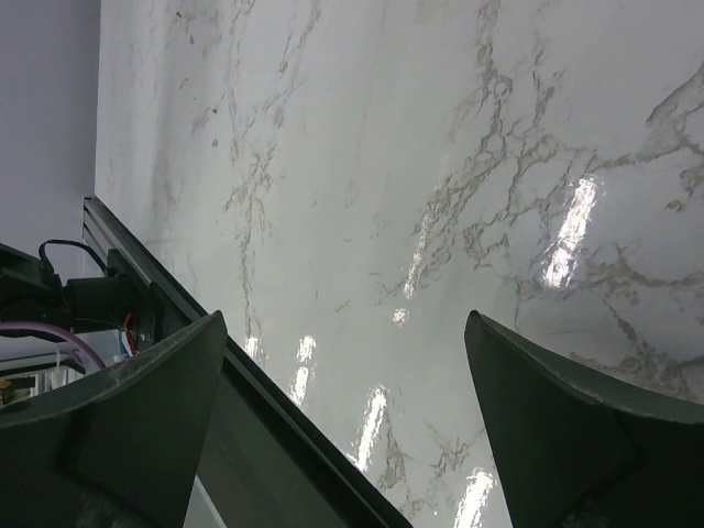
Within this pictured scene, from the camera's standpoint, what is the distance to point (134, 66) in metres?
0.490

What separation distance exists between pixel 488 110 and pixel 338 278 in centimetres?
11.4

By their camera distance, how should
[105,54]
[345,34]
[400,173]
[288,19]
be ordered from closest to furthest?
[400,173], [345,34], [288,19], [105,54]

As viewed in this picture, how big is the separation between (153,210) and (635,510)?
1.571 feet

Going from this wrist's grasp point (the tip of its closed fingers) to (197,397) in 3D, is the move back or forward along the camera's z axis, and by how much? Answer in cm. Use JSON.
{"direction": "back", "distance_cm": 2.6}

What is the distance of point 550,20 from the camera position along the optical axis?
145mm

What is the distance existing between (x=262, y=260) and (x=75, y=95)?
1.886ft

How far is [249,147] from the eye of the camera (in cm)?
30.1

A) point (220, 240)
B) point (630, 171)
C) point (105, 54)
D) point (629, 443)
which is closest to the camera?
point (629, 443)

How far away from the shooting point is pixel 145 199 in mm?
477

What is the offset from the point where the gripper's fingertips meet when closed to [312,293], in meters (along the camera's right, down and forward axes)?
(-0.020, -0.004, 0.102)

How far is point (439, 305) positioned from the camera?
18.4cm

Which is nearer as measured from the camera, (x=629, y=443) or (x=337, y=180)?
(x=629, y=443)

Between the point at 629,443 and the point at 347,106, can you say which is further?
the point at 347,106

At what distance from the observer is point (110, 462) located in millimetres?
79

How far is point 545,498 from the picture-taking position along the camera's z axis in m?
0.092

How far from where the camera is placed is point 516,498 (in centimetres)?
10.8

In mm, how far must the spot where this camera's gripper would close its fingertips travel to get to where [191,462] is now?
62

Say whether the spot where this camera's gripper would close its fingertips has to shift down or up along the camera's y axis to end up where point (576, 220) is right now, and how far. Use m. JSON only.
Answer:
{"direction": "up", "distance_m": 0.035}

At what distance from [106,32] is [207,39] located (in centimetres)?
34.8

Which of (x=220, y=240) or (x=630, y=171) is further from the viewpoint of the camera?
(x=220, y=240)

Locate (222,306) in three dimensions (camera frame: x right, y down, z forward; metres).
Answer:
(-0.101, 0.033, 0.342)

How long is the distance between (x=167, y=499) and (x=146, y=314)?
15.45 inches

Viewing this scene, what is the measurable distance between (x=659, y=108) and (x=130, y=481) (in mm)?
165

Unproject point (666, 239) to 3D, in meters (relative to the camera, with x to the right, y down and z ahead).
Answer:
(0.091, -0.007, 0.123)

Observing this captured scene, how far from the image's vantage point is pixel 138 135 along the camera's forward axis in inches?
19.32

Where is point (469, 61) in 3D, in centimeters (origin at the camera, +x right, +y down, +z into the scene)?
(4.7, -8.0, 16.8)
